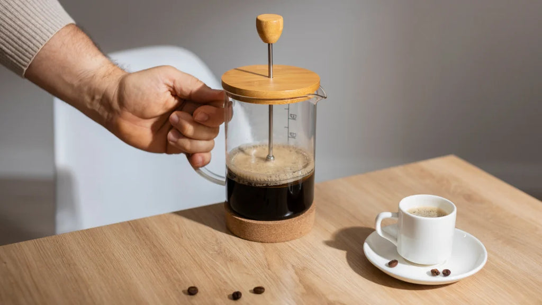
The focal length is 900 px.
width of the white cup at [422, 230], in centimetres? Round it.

I'd put it at 7 cm.

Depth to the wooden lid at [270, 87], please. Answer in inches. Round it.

That's 36 in.

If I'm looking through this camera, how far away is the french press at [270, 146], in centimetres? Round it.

About 98 cm from the camera.

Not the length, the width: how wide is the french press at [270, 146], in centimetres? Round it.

About 13 cm across.

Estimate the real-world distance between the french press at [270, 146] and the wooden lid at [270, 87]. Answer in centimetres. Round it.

Just about 8 cm.

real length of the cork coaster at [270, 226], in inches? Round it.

Best guess, 4 in.

